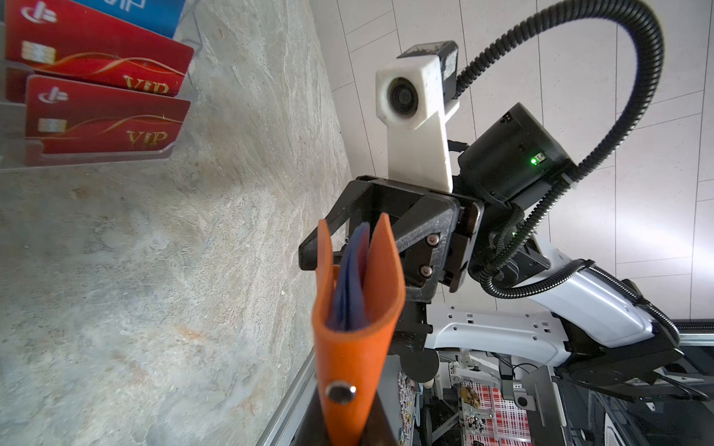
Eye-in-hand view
Estimate, in the real 3D scene, the distance from point (210,287) to point (624,229).
81.8 cm
How far are point (83,126) and point (182,213) from each other?
8.7 cm
Which is nearer to the camera, would you say: point (307,80) or point (564,218)?
point (307,80)
Looking at this photo, would you say point (210,287) is nearer to the camera than point (567,80)?
yes
